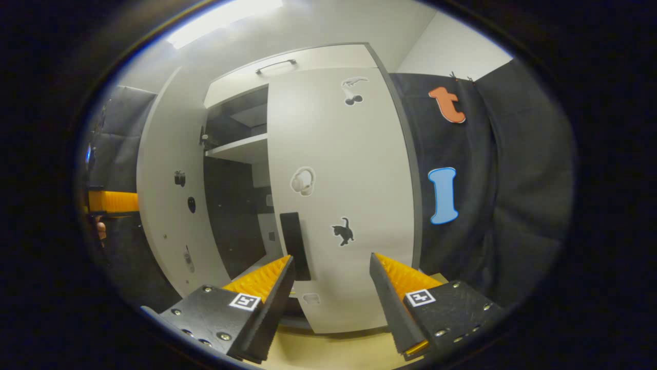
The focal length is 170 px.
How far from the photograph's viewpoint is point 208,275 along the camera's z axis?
0.276 m

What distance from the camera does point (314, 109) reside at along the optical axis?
28.2 centimetres

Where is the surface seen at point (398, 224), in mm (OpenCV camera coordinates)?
(126, 73, 275)

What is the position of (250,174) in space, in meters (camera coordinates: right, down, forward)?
(-0.316, -0.066, 0.609)

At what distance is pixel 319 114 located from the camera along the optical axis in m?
0.282

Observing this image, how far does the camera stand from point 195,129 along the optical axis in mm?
305

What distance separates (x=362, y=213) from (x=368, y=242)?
0.215 feet

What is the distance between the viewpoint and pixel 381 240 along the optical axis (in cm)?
28.0

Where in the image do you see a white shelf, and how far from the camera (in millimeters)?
[239, 149], 395 millimeters

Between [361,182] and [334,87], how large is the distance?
0.226 metres

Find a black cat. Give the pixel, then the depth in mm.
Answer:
(342, 231), 286 mm

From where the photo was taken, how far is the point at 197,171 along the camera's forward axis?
32.1cm

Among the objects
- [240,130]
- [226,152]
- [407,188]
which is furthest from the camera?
[240,130]

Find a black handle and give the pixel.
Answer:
(294, 246)

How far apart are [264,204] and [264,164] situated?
17.9 cm

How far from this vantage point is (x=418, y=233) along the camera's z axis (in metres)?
0.268

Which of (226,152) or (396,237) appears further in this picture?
(226,152)

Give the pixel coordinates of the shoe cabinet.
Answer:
[329,56]

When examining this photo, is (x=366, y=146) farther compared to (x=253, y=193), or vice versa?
(x=253, y=193)

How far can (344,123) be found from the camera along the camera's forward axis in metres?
0.281

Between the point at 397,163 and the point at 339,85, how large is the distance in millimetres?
215
